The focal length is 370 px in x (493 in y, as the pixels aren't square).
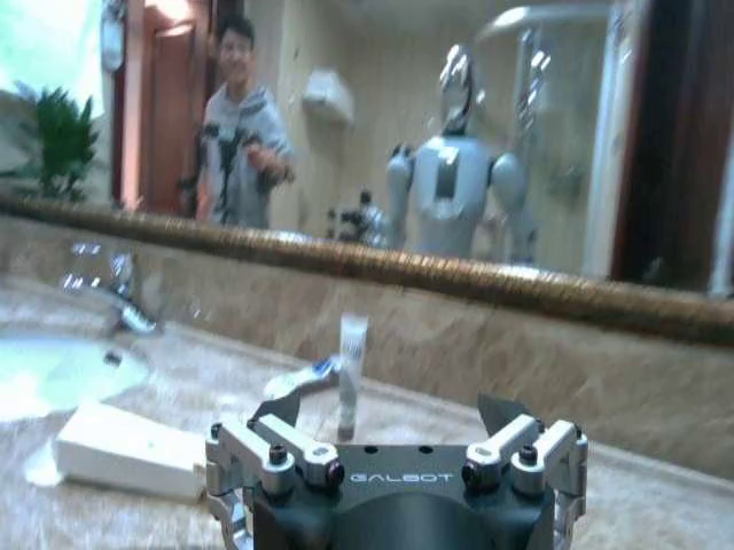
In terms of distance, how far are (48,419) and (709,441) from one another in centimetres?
82.3

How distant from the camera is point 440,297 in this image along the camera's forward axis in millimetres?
609

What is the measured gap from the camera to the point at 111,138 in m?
1.719

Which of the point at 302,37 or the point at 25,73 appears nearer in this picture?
the point at 25,73

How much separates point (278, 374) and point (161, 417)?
206mm

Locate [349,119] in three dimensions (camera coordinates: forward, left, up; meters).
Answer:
(2.823, 0.161, 0.928)

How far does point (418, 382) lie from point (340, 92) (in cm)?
234.4

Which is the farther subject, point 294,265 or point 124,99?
point 124,99

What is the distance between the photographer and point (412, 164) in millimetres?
1477

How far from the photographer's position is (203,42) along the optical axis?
7.604 feet

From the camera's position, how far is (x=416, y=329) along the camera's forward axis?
24.57 inches

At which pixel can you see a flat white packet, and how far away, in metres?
[126,453], 0.333 metres

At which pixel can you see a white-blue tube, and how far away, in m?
(350, 371), 0.464 m

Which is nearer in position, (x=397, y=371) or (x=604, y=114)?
(x=397, y=371)

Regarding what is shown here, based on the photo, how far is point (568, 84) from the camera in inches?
86.79

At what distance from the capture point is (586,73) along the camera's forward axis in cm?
215.3

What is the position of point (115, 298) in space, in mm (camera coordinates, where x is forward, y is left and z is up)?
(716, 493, -22)

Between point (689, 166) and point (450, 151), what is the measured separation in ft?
2.542

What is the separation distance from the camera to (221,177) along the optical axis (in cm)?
177.9
